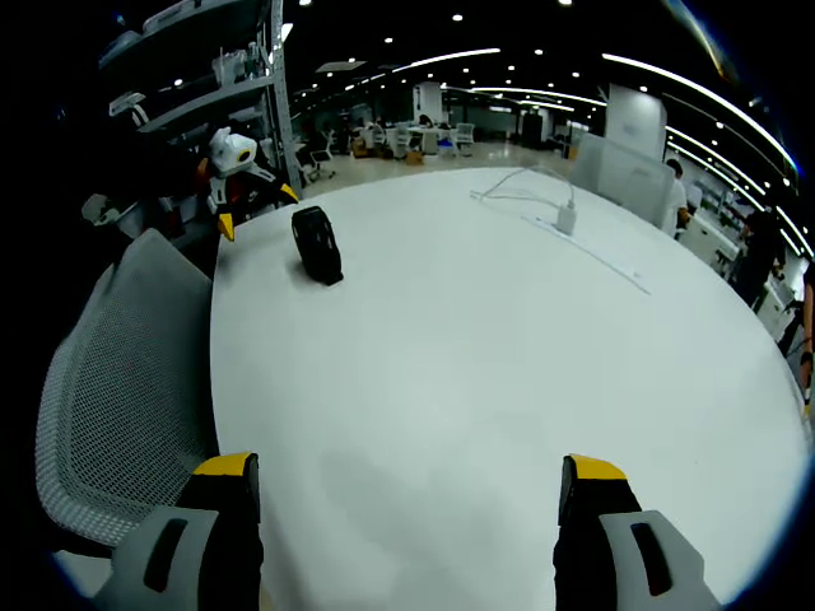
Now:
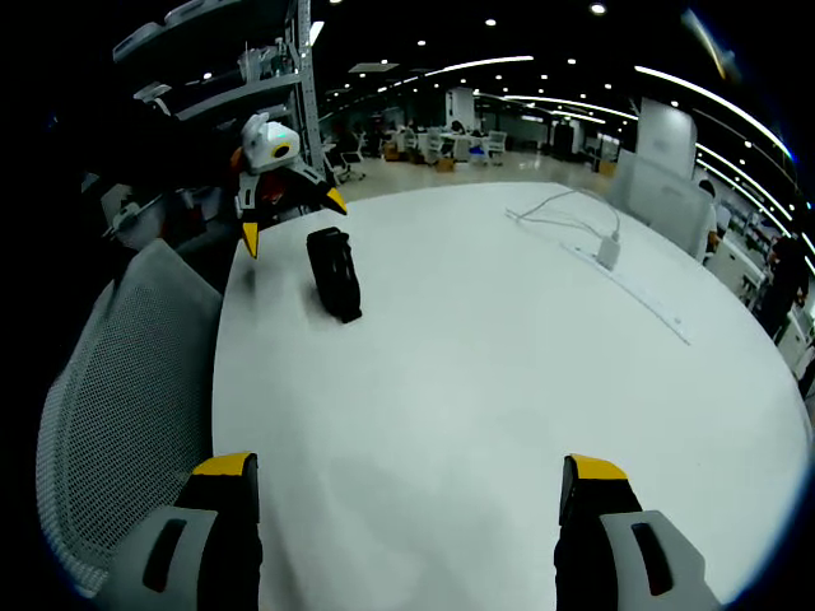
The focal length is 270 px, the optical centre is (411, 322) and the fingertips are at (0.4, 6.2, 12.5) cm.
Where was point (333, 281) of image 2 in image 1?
[316, 251]
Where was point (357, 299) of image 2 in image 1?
[338, 265]
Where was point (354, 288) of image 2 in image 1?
[336, 256]
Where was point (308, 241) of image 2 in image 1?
[293, 219]
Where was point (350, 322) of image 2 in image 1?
[334, 284]
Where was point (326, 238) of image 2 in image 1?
[309, 214]
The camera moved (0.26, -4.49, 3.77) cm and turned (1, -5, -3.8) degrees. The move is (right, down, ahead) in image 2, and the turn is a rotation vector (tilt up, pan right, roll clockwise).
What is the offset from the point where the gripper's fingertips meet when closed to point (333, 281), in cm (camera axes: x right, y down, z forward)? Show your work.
Match in image 1: (316, 251)
Lens distortion: too large to triangulate
Estimated depth: about 28.5 cm
Right of the camera: about -8.6 cm
Down from the camera: about -4.5 cm
From the fingertips = (right, down, depth) - fingertips = (-8.6, -4.5, 28.5) - (0.4, 6.2, 12.5) = (-9.0, -10.7, 16.0) cm
Between the fingers? no
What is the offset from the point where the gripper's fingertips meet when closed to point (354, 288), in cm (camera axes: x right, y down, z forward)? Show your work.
Match in image 1: (336, 256)
Lens distortion: too large to triangulate
Estimated depth: about 29.2 cm
Right of the camera: about -6.3 cm
Down from the camera: about -3.8 cm
From the fingertips = (right, down, depth) - fingertips = (-6.3, -3.8, 29.2) - (0.4, 6.2, 12.5) = (-6.7, -10.0, 16.7) cm
Between the fingers? no
